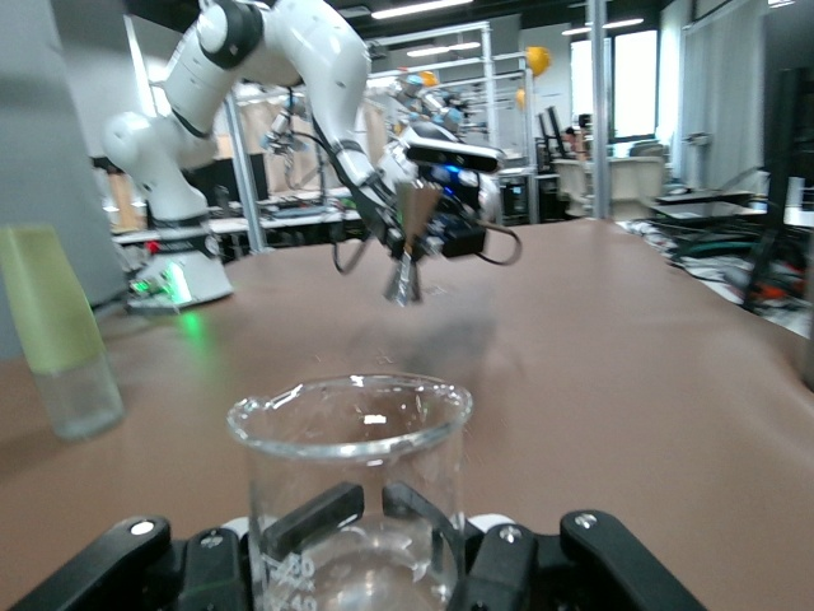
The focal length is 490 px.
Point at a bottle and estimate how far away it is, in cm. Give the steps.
Location: (56, 330)
Edges: (20, 226), (94, 434)
Apparent size = √((94 - 20)² + (434 - 226)²) = 221 px
Real size ≈ 23.4 cm
Depth = focal length × real size / apparent size = 490 × 23.4 / 221 = 51.9 cm
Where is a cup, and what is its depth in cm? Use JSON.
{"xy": [350, 471], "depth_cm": 9.0}
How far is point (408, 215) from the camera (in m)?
0.525
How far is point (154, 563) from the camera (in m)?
0.101
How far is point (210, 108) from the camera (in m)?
0.906
